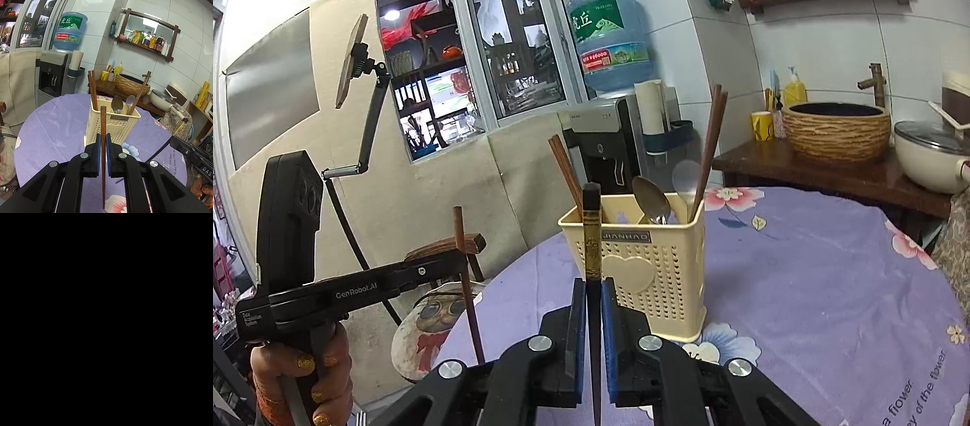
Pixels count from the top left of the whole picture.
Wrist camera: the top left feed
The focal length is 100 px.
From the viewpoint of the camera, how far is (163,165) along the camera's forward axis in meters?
0.298

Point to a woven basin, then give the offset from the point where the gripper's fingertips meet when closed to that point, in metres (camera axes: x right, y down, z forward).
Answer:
(130,85), offset (0.218, -0.228, 0.740)

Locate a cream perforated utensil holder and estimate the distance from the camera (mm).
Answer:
[112, 126], 271 mm

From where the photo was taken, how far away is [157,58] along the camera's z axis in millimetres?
1046

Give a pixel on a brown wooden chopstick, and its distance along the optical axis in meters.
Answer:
(103,124), 0.114 meters

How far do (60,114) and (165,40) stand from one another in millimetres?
1323

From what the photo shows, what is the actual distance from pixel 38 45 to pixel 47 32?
0.170 m

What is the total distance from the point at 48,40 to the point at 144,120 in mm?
1148

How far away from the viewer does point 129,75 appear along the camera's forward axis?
4.044ft

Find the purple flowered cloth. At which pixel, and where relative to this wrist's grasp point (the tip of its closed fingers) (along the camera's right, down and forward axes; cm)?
[51, 129], offset (-19.8, 4.4, 19.5)

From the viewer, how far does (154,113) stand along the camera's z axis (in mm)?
876

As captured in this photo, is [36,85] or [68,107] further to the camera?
[36,85]

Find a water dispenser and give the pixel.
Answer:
(53, 74)

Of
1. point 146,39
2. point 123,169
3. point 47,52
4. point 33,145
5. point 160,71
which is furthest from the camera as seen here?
point 160,71

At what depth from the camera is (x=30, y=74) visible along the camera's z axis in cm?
71.8

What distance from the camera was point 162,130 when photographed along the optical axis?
0.539 m

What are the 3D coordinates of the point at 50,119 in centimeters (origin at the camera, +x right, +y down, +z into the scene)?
(-23.1, 5.1, 36.5)

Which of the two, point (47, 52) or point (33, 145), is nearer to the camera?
point (33, 145)

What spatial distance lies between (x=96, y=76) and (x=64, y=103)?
66.5cm

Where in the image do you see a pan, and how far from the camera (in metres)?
(163,100), 0.788 metres

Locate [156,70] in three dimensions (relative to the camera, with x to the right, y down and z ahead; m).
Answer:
(0.630, -0.457, 1.112)

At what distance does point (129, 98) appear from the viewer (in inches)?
12.41

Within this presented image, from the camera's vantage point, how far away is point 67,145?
294 mm
